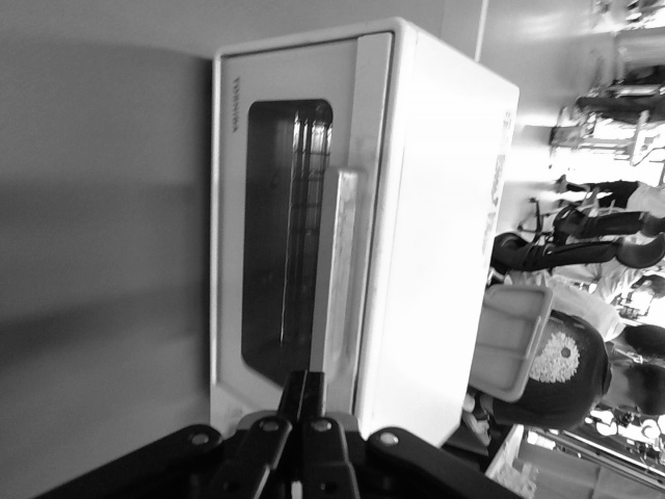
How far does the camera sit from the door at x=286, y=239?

12.8 in

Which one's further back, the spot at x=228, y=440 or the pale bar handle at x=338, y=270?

The pale bar handle at x=338, y=270

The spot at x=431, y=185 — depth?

10.5 in

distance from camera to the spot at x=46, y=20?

10.2 in

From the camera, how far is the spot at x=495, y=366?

52.9 in

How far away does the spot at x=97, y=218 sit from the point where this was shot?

12.0 in

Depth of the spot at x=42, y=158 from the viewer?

10.7 in

